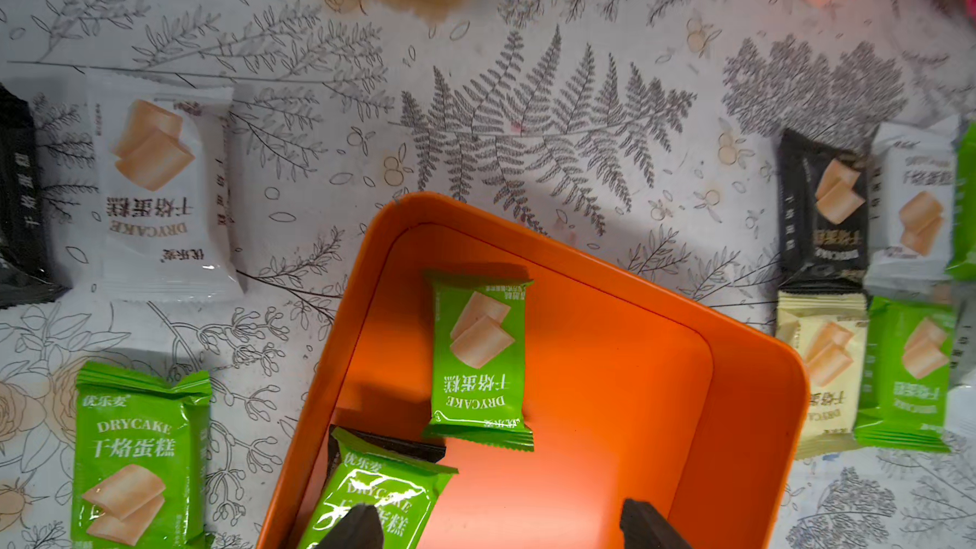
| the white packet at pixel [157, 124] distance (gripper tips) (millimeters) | 193 |
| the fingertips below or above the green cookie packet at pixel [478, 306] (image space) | below |
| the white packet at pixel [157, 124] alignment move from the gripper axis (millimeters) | left by 138, up by 83 |
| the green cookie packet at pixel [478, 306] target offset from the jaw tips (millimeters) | left by 7, up by 13, forward by 90 |
